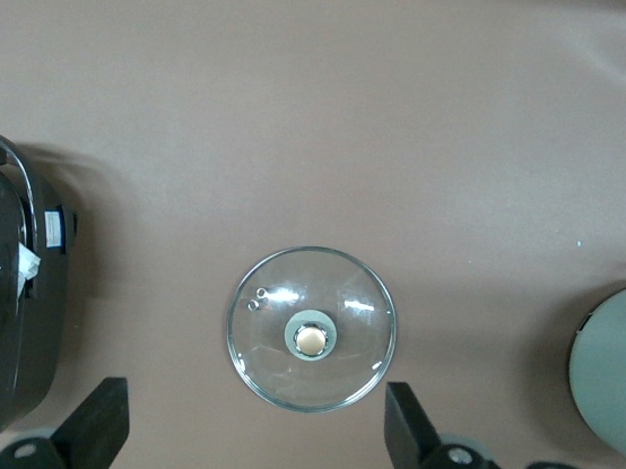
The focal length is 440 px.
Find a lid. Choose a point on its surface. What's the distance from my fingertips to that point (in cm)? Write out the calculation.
Where the fingertips would meet: at (257, 405), depth: about 16.4 cm
Lid: at (355, 354), depth: about 62.1 cm
Forward = object depth - fingertip depth = 62.1 - 16.4 = 45.7 cm
Right of the fingertips: about 11.0 cm
Down from the fingertips: about 10.0 cm
Distance = sqrt(forward^2 + right^2 + down^2) = sqrt(45.7^2 + 11.0^2 + 10.0^2) = 48.1 cm
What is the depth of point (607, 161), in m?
0.610
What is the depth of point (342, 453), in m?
0.633
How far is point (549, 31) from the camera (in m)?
0.606
